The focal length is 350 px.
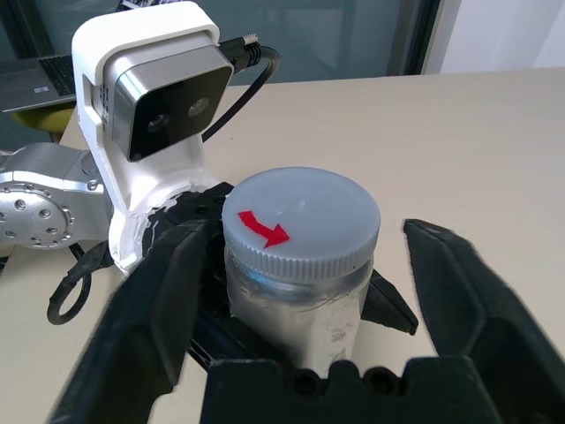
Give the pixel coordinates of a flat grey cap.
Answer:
(301, 216)

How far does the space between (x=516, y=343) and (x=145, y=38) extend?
5.51 inches

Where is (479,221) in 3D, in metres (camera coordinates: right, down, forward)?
(0.205, 0.010, 0.353)

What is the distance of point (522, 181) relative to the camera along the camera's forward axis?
1.343 ft

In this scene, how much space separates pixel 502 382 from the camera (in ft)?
0.24

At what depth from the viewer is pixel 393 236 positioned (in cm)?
33.7

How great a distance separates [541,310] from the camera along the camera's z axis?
0.881 ft

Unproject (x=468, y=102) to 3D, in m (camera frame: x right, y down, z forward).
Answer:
(0.331, -0.189, 0.604)

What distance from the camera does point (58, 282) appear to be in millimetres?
297

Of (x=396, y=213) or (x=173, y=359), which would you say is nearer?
(x=173, y=359)

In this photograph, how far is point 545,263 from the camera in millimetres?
306

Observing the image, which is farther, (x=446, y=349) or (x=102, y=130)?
(x=102, y=130)

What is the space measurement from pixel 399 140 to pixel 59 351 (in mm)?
456

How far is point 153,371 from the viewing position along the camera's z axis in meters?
0.08

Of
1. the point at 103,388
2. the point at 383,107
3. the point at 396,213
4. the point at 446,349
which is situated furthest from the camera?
the point at 383,107

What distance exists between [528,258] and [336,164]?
0.22 meters

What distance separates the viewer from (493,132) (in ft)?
1.68

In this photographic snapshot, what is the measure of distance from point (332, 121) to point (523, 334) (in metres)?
0.50
